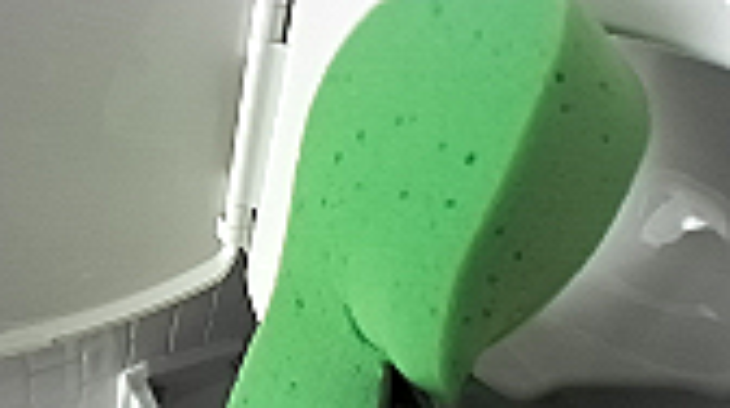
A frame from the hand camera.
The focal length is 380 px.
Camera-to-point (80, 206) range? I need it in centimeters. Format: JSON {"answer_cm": 26.3}
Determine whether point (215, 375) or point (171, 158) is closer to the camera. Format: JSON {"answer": "point (171, 158)"}
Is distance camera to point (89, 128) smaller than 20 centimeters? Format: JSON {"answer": false}
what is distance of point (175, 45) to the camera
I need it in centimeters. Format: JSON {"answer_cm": 24.9}
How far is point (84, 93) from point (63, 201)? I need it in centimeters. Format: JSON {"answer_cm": 7.6}
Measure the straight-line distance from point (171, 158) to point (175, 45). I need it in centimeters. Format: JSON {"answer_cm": 7.9}
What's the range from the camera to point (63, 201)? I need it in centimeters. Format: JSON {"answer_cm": 25.6}
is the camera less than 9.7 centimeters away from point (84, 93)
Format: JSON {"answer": false}
